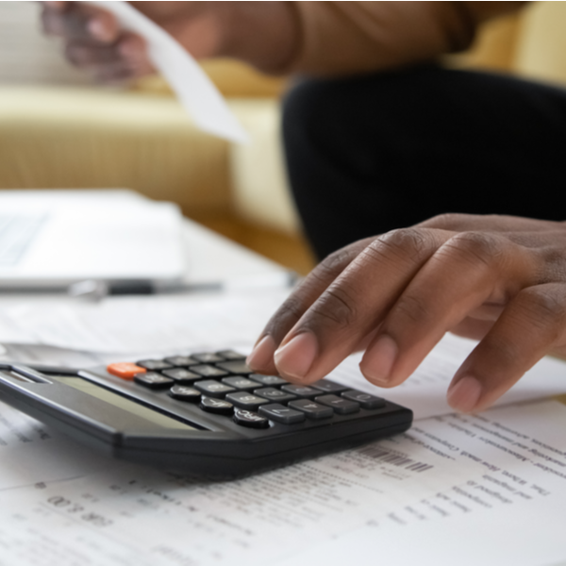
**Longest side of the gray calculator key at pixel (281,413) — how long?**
around 0.6 in

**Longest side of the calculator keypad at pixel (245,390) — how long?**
around 3.9 in

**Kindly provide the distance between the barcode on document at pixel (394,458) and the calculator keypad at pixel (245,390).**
around 2.3 in

